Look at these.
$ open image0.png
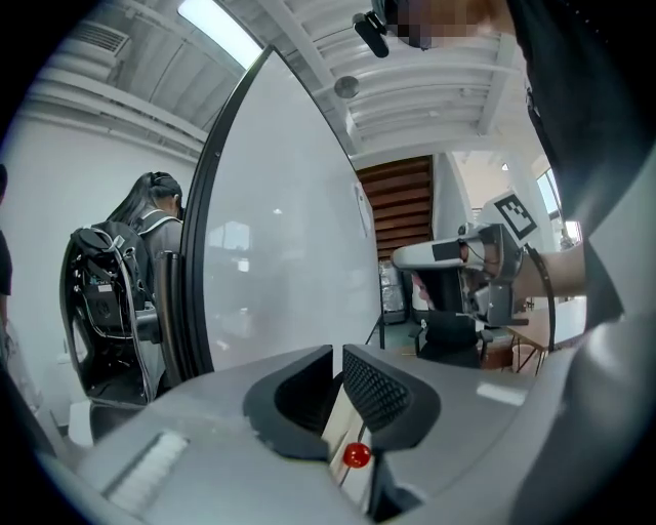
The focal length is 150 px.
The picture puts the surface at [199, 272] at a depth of 0.11 meters.
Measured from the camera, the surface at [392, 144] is 1.47 meters away.
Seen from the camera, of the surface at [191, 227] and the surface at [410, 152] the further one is the surface at [410, 152].
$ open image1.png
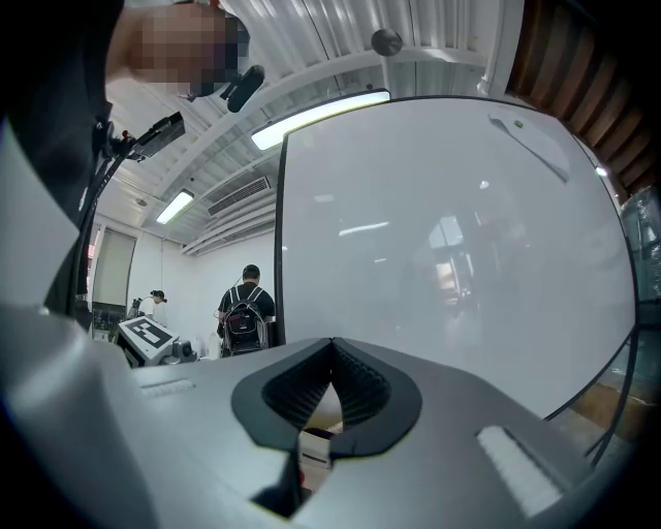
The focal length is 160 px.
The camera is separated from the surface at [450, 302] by 0.21 meters.
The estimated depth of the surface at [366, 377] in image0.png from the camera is 0.08 meters.
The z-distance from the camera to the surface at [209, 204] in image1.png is 2.18 meters.
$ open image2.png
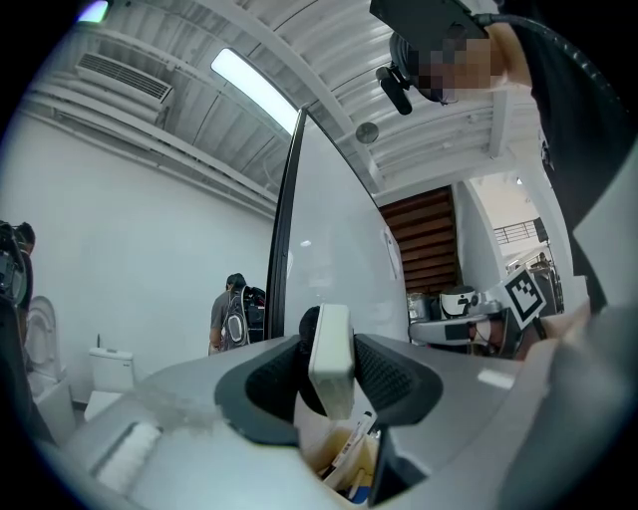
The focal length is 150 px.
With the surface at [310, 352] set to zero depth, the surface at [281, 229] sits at 0.10 meters.
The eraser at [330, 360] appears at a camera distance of 0.07 meters.
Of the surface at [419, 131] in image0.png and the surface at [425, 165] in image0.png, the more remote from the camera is the surface at [425, 165] in image0.png.
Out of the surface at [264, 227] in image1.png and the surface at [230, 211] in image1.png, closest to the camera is the surface at [230, 211] in image1.png.
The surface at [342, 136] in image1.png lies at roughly 0.35 meters from the camera.
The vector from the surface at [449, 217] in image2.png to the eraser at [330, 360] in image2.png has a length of 2.71 meters.
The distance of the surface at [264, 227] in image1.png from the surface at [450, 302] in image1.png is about 2.91 meters.
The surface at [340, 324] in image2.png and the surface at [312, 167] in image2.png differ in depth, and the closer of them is the surface at [340, 324] in image2.png.
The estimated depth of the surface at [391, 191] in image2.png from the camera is 1.73 meters.
